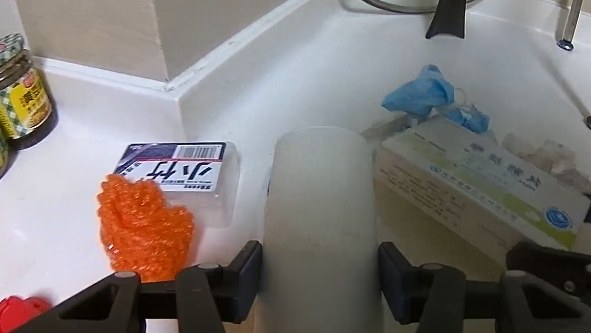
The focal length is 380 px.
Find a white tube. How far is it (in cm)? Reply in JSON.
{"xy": [320, 300], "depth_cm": 11.9}
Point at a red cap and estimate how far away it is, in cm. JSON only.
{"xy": [13, 312], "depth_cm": 14.6}
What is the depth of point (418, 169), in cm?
20.4
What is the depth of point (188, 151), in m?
0.24
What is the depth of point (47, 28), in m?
0.28
